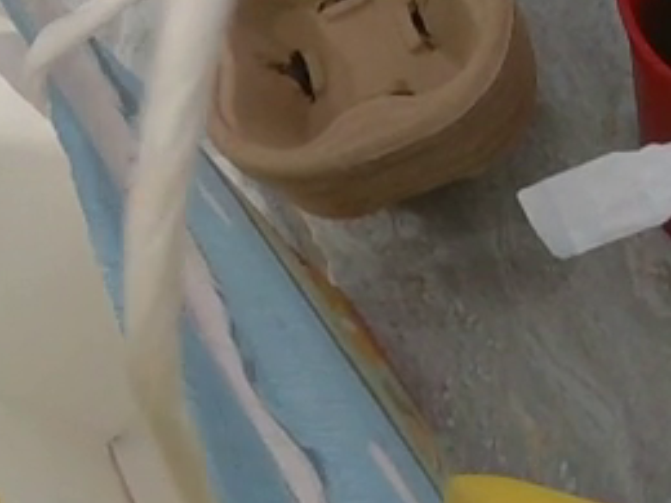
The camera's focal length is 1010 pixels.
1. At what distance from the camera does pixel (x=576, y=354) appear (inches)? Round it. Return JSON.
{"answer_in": 14}
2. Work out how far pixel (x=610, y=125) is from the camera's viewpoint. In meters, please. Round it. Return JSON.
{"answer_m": 0.39}
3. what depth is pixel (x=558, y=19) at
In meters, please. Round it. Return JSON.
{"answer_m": 0.41}
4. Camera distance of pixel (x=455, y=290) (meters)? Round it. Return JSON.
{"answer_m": 0.38}
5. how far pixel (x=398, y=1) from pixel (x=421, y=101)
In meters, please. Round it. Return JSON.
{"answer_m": 0.07}
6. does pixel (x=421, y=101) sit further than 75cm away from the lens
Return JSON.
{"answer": false}
